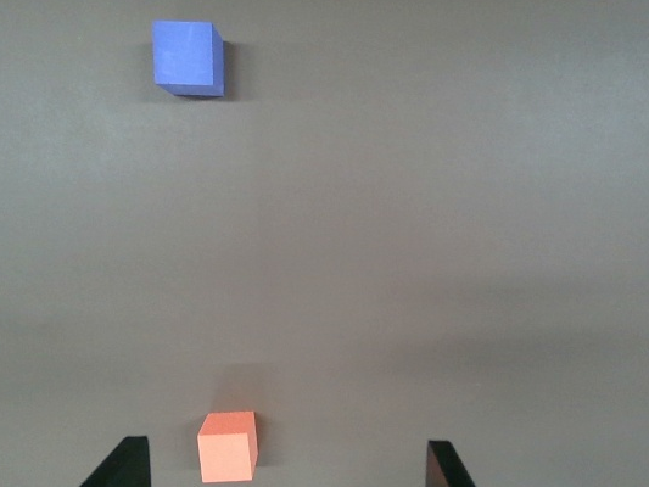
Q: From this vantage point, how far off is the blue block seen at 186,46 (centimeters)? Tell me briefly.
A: It's about 47.3 centimeters away.
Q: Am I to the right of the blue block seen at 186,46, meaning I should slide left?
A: Yes
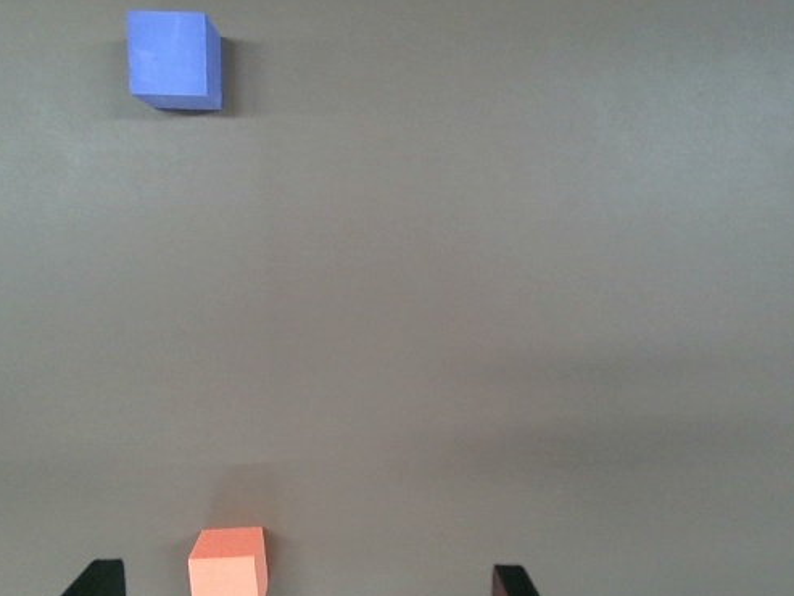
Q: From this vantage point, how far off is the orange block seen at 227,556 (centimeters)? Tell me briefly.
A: It's about 56.2 centimeters away.
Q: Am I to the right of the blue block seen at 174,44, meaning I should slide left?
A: Yes
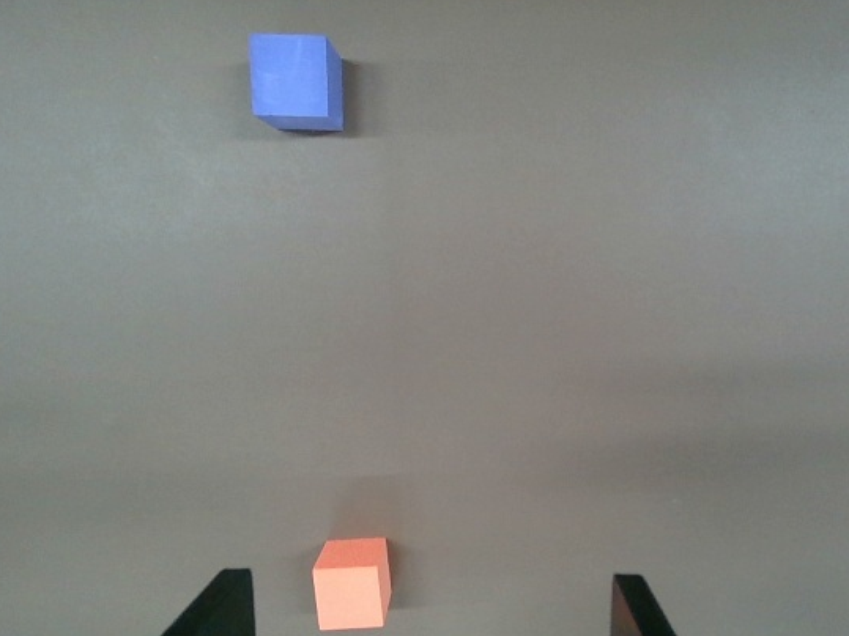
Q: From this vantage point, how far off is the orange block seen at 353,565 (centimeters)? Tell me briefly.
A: It's about 56.3 centimeters away.
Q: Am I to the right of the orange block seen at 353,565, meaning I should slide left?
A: Yes
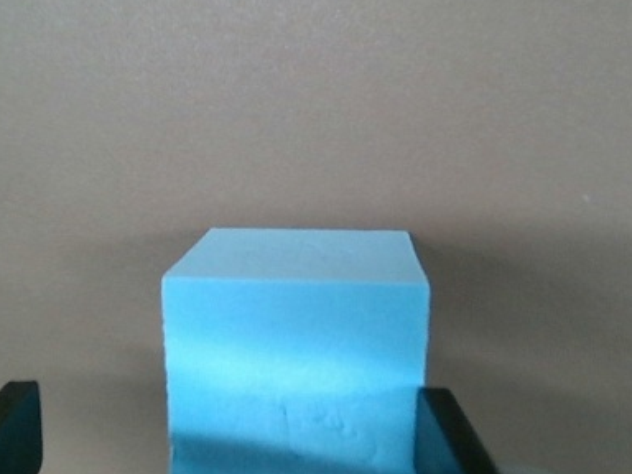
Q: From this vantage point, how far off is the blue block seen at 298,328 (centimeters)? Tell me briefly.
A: It's about 14.2 centimeters away.
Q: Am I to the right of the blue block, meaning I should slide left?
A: No
